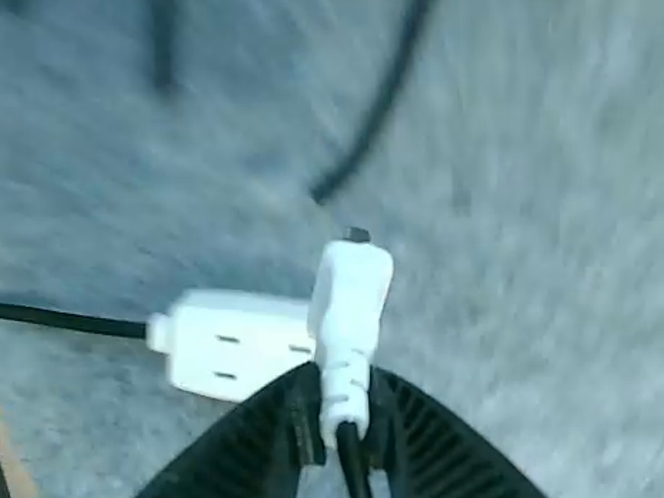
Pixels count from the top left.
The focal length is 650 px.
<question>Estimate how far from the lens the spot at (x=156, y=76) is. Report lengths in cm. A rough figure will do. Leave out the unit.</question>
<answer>21</answer>
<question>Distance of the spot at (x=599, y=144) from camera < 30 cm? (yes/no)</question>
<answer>yes</answer>
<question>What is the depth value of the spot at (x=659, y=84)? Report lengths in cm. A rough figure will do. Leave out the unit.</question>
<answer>19</answer>
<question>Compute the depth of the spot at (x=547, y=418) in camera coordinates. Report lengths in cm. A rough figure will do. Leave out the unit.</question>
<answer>22</answer>
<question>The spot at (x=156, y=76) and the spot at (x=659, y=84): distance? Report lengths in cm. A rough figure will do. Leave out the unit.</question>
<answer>16</answer>
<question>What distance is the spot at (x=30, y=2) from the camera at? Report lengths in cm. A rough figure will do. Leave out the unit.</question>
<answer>21</answer>
